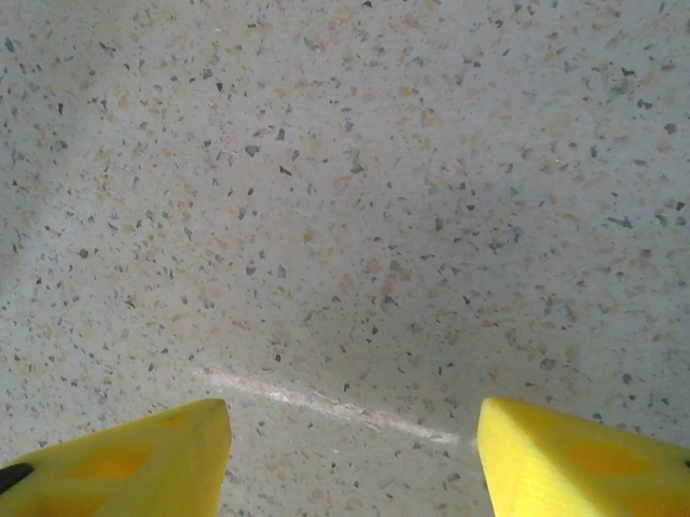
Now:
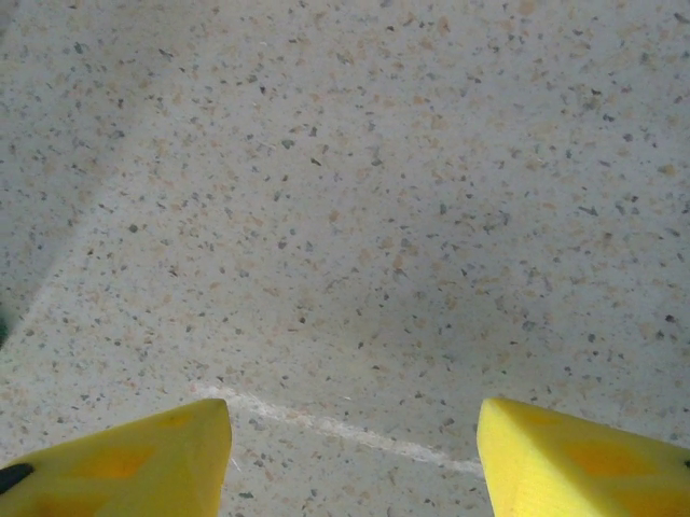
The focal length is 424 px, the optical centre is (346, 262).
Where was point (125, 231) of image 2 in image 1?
[75, 256]
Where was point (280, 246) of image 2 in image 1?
[249, 271]
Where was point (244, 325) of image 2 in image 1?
[212, 364]
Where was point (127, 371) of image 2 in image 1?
[87, 414]
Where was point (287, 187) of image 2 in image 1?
[253, 202]
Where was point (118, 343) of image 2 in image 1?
[74, 383]
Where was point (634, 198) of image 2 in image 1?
[679, 205]
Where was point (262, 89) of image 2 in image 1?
[219, 86]
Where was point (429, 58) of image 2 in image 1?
[416, 39]
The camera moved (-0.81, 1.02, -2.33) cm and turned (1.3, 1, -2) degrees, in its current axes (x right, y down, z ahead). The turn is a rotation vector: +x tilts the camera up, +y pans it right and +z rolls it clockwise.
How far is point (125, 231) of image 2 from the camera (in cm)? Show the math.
Same point in image 1: (75, 256)
Lens distortion: small
Corrected for the turn = (75, 256) rotated by (-1.3, -1, 2) degrees = (65, 256)
Parallax in x = 65 − 125 = -60 px
Pixels from centre = 65 − 346 = -281 px
Depth = (focal length × move right − pixels from centre × move ahead) ÷ parallax = (424 × (-0.81) − (-281) × (-2.33)) ÷ (-60) = (-343.44 − 654.73) ÷ (-60) = -998.17 ÷ (-60) = 16.6 cm
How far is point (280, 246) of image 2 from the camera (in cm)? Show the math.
Same point in image 1: (249, 271)
Lens distortion: small
Corrected for the turn = (249, 271) rotated by (-1.3, -1, 2) degrees = (241, 277)
Parallax in x = 241 − 280 = -39 px
Pixels from centre = 241 − 346 = -105 px
Depth = (focal length × move right − pixels from centre × move ahead) ÷ parallax = (424 × (-0.81) − (-105) × (-2.33)) ÷ (-39) = (-343.44 − 244.65) ÷ (-39) = -588.09 ÷ (-39) = 15.1 cm
